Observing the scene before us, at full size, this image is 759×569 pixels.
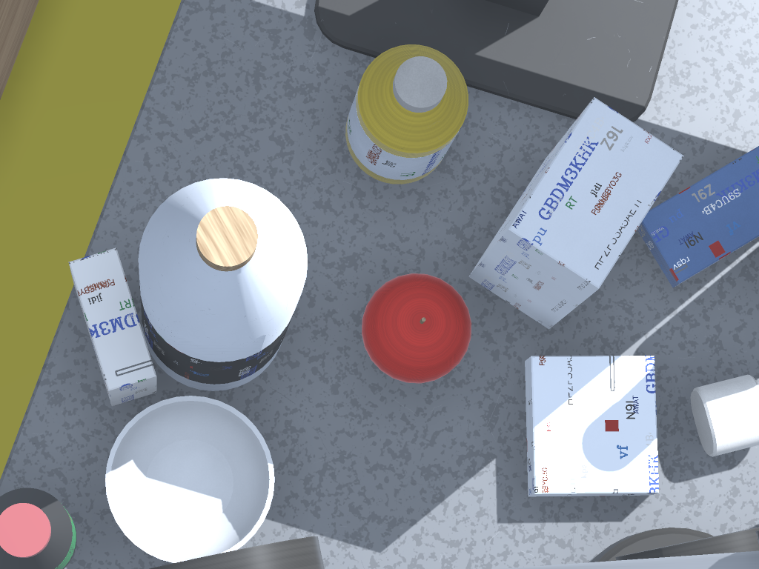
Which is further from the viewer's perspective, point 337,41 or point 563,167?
point 337,41

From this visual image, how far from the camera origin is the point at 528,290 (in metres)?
1.441

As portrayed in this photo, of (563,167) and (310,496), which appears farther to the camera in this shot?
(310,496)

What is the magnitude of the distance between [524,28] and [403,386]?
23.8 centimetres

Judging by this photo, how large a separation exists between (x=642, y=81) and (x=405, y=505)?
0.305 m

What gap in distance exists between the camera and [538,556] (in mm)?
1487

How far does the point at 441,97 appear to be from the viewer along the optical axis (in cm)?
138.0

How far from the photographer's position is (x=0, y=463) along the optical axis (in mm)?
2384

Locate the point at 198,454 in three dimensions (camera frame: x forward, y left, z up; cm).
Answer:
(147.4, 11.0, -10.3)

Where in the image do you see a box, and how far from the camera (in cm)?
[577, 215], 133.9 cm

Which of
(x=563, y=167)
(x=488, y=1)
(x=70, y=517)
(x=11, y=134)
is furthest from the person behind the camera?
(x=11, y=134)

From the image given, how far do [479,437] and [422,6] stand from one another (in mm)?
272

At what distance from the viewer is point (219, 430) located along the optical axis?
4.820ft

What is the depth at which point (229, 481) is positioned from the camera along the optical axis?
4.834 feet

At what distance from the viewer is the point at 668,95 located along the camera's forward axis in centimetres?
153.7

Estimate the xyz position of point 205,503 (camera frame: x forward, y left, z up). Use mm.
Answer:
(1470, 105, -133)

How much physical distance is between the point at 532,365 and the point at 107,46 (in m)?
1.084

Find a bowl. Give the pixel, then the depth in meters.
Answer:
(190, 478), 1.471 meters

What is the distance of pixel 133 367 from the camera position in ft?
4.558
